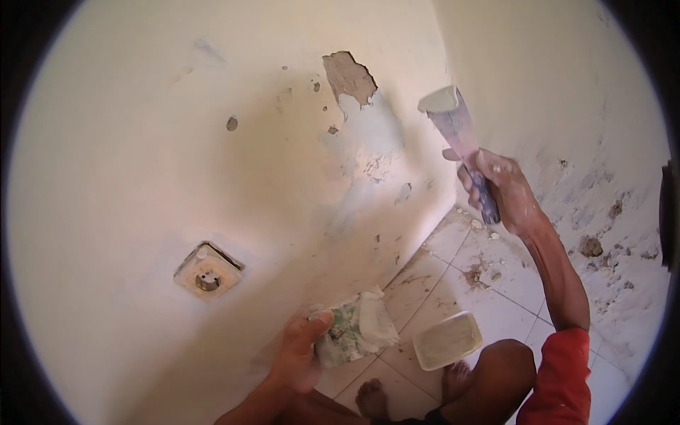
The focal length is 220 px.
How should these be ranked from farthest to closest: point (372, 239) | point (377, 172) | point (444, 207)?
point (444, 207)
point (372, 239)
point (377, 172)

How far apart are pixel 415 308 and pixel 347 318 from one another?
514 millimetres

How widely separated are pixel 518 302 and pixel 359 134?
29.03 inches

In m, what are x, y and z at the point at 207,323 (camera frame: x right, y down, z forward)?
(-0.227, 0.178, 0.280)

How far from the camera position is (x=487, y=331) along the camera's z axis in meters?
0.50

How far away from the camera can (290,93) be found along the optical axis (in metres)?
0.23

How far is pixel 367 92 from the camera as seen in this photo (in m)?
0.32

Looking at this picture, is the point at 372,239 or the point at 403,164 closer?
the point at 403,164

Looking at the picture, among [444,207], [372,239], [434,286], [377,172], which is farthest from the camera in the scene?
[444,207]

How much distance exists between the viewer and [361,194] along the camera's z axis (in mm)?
414

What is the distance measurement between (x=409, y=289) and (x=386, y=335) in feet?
1.79

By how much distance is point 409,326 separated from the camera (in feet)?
2.06

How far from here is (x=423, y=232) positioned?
0.75 metres

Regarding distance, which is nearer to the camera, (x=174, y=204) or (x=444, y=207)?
(x=174, y=204)

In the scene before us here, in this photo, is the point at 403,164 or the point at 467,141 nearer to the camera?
the point at 467,141

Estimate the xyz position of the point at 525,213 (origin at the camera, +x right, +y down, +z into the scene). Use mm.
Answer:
(207, -4, 184)

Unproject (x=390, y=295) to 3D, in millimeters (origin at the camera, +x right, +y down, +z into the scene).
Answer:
(171, 286, 740)

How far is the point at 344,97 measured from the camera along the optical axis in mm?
290

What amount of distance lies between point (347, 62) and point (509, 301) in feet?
2.64

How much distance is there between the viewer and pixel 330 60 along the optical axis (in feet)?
0.80

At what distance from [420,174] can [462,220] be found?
385 mm

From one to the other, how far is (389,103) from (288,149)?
0.675 ft

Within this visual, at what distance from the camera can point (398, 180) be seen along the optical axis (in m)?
0.47
